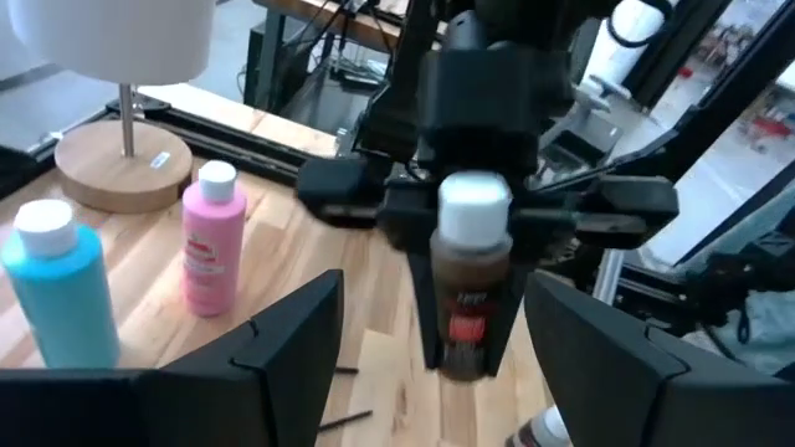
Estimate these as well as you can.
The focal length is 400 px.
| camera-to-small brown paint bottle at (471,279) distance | 16.0 centimeters. |
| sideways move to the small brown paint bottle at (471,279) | 1.8 centimeters right. |
